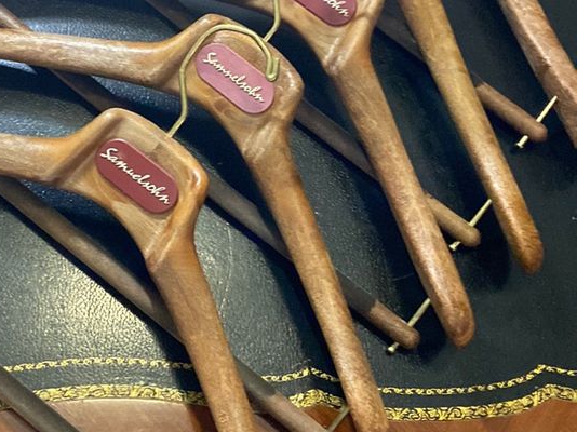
<question>how about the metal hook @ 195,50, is it farther than 400mm from the camera
Write 1 for yes and 0 for no.</question>
<answer>1</answer>
<question>distance between the surface at 339,239 and the wooden rod @ 102,265? No need to be exact. Answer in a sentence.</question>
<answer>The Euclidean distance from the surface at 339,239 to the wooden rod @ 102,265 measures 184mm.</answer>
<question>Straight-line distance, the maroon nameplate @ 136,176 to the metal hook @ 195,50? No need to be exact. Answer in a sentence.</question>
<answer>Between the maroon nameplate @ 136,176 and the metal hook @ 195,50, the distance is 97mm.</answer>
<question>What's the distance from my viewpoint to the wooden rod @ 102,265? No need to be exact. Answer in a sentence.</question>
<answer>The image puts the wooden rod @ 102,265 at a depth of 942mm.</answer>
